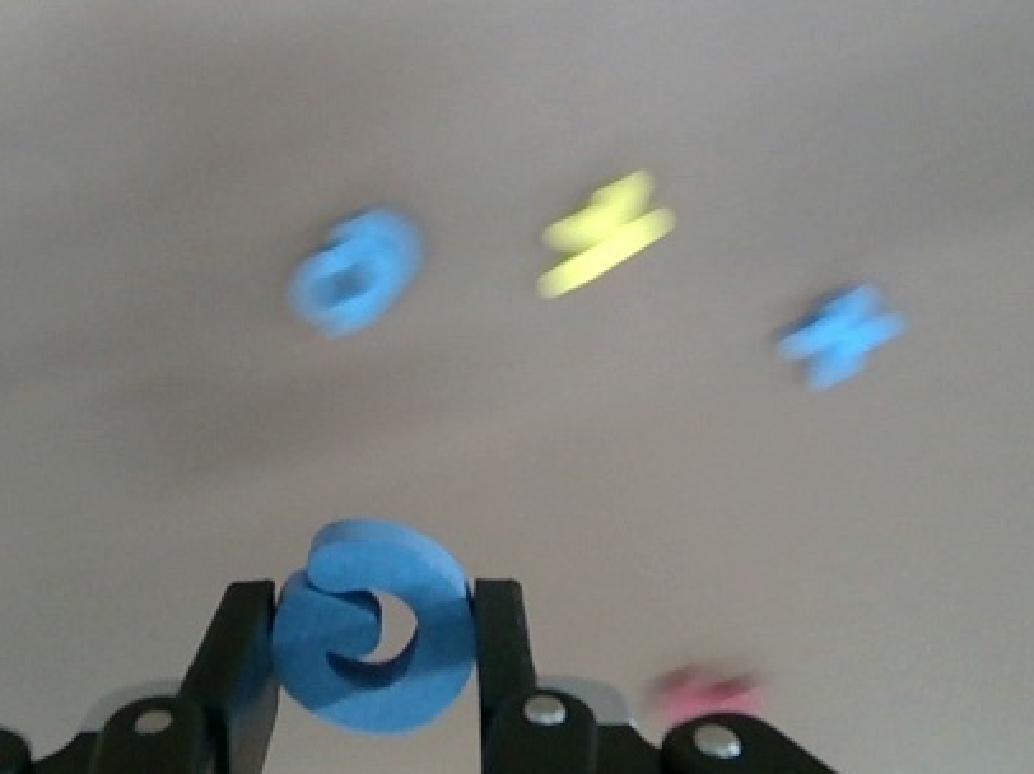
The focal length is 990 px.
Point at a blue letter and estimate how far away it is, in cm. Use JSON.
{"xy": [373, 627], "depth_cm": 15.4}
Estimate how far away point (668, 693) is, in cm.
35.2
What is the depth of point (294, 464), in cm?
31.5
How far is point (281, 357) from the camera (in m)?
0.30
